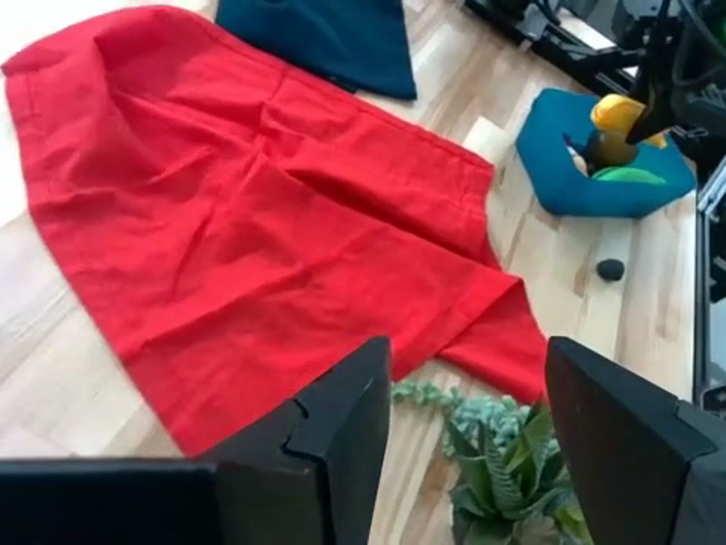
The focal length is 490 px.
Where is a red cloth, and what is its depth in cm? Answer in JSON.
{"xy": [259, 218], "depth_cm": 36.7}
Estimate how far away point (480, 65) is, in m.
0.620
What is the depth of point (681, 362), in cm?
49.5
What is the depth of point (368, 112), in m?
0.485
